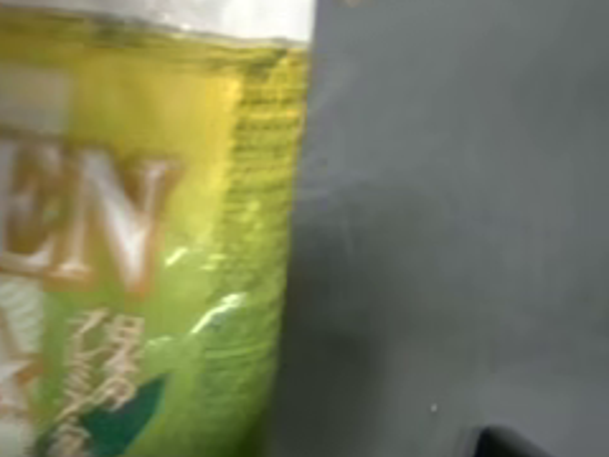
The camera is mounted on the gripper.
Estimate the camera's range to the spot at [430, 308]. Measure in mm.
around 123 mm
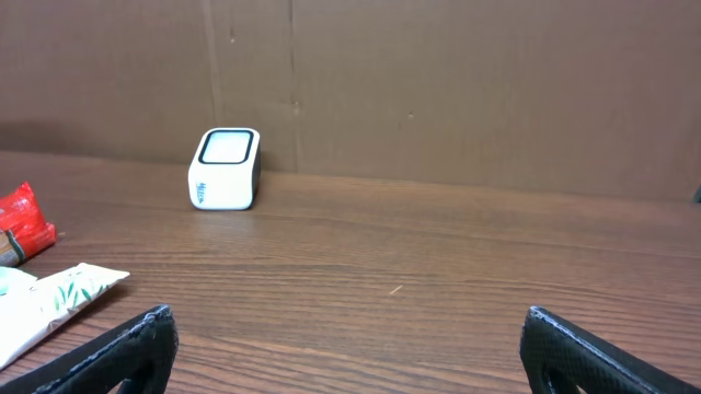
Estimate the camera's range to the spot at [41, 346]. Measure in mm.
around 301 mm
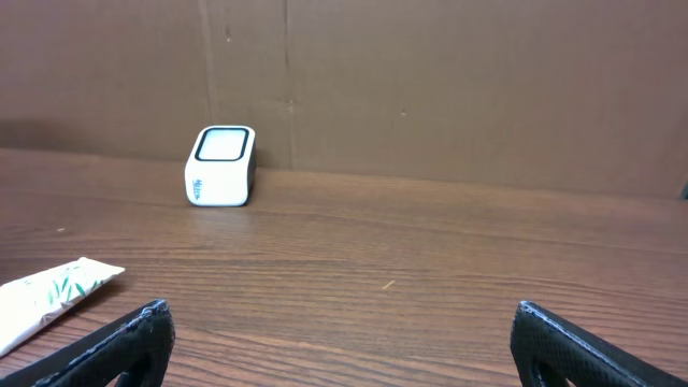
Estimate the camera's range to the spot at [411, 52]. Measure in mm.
around 547 mm
